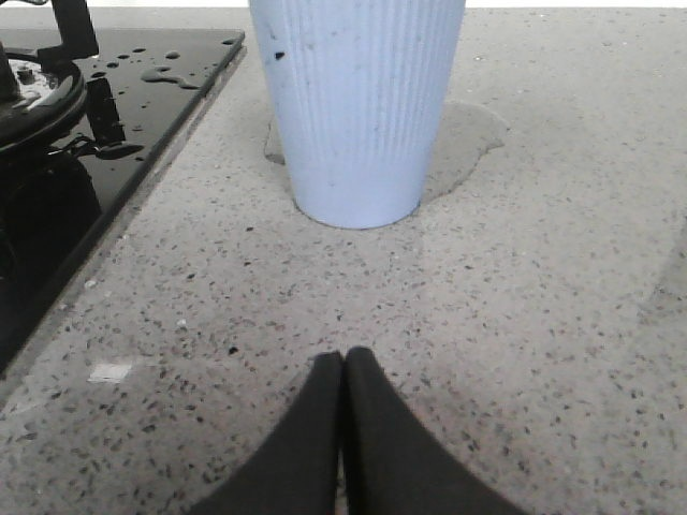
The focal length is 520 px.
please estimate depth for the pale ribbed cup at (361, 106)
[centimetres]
Around 17.9 cm
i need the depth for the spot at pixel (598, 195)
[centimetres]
Around 23.2 cm
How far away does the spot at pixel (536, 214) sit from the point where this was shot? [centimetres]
Around 22.2 cm
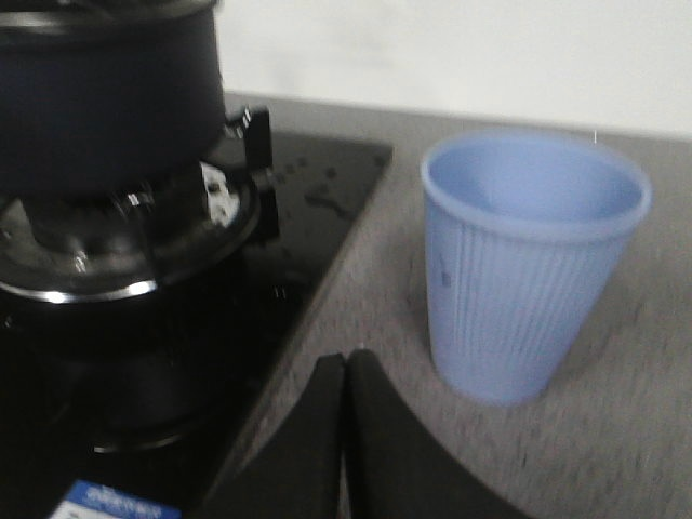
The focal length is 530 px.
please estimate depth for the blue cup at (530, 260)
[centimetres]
Around 18.3 cm
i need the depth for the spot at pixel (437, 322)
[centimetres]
Around 23.4 cm
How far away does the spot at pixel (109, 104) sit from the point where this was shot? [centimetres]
Around 25.6 cm
